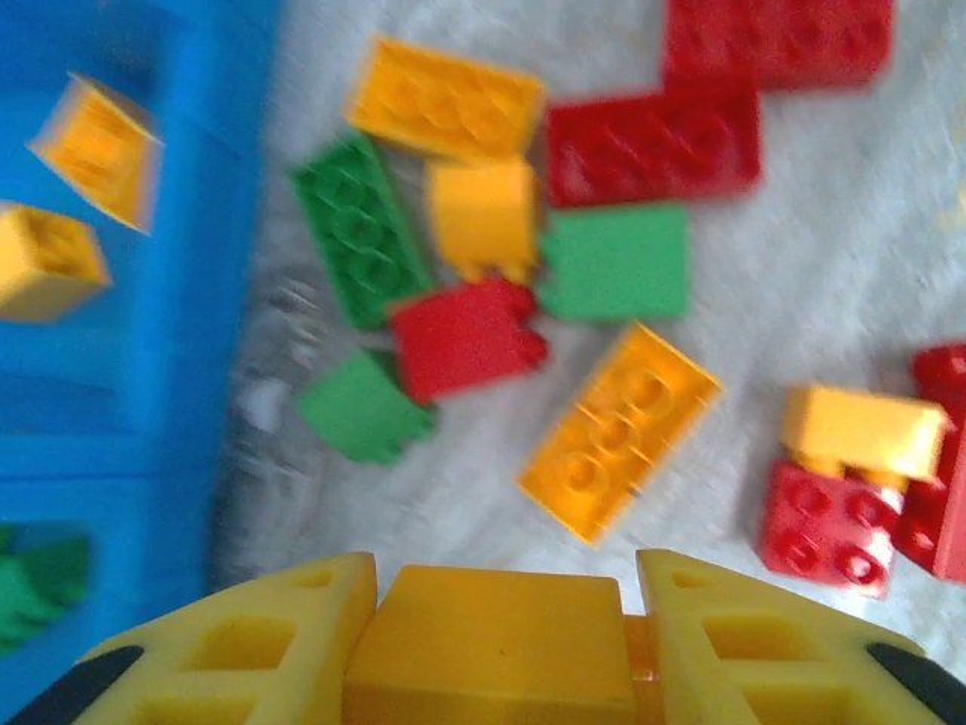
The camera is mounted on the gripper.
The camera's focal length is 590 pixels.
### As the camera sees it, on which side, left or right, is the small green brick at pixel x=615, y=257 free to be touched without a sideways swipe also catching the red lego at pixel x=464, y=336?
Right.

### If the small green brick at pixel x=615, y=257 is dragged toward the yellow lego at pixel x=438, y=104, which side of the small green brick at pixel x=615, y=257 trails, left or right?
Right.

